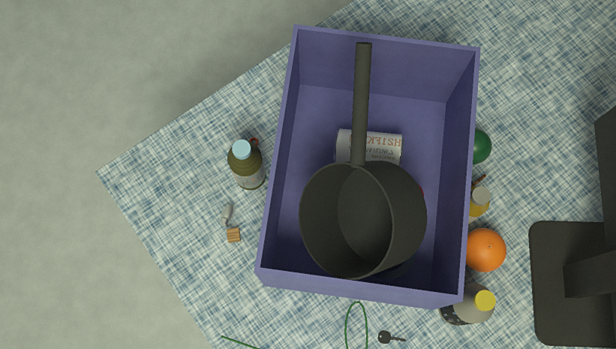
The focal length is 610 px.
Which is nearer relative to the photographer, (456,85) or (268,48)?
(456,85)

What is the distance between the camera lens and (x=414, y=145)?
1159 millimetres

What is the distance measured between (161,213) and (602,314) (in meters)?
0.803

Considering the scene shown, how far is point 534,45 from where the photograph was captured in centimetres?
121.8

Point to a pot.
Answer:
(359, 205)

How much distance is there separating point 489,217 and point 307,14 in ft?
3.959

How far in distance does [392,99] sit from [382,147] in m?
0.150

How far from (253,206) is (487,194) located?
16.35 inches

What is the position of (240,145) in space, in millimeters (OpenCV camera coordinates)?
(-109, -46, 990)

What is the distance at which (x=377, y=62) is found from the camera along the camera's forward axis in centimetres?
105.9

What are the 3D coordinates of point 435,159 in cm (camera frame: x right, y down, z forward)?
(23.9, -2.8, 115.2)

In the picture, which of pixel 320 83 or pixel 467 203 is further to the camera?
pixel 320 83

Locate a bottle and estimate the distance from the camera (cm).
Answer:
(470, 306), 92.2 cm

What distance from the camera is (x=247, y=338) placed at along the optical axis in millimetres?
1068

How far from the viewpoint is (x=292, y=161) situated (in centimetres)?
115.1

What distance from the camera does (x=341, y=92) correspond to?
1.188 metres

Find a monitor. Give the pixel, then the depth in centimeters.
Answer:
(581, 241), 110.3 centimeters

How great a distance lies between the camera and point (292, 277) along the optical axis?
878 mm

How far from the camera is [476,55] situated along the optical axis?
0.971m

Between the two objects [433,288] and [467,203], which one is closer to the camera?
[467,203]
